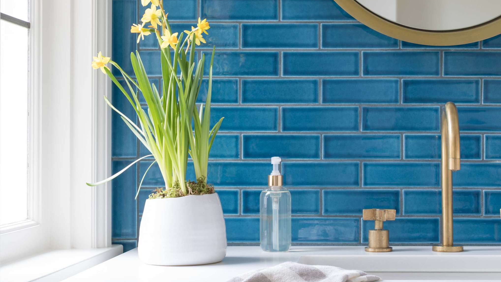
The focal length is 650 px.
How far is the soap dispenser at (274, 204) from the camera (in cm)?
147.0
